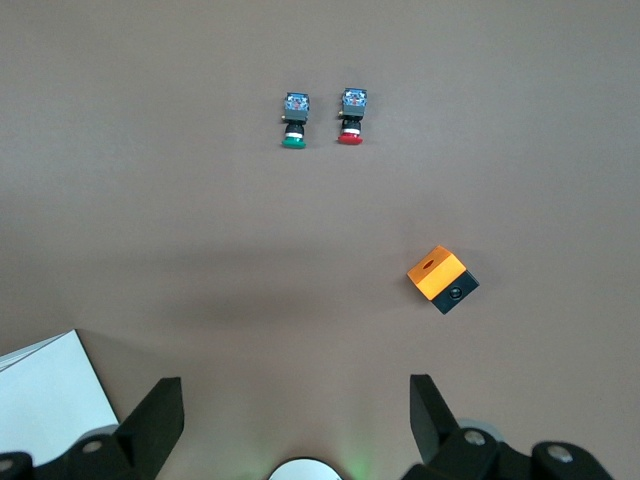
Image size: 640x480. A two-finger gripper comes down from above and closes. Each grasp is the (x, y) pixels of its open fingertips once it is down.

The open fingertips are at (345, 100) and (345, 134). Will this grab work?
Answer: No

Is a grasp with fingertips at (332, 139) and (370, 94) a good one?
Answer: Yes

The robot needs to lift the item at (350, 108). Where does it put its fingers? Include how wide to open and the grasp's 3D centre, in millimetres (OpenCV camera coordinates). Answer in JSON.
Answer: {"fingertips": [[334, 116], [369, 118]], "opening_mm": 55, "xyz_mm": [46, -194, 604]}

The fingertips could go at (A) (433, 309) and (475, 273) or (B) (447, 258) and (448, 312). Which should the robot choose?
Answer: A

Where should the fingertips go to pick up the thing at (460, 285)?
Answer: [[421, 298], [465, 260]]

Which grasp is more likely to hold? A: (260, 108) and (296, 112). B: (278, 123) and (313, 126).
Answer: B

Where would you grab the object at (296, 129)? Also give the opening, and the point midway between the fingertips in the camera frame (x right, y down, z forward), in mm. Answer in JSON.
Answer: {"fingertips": [[278, 120], [313, 123]], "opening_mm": 54, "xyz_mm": [-41, -188, 607]}

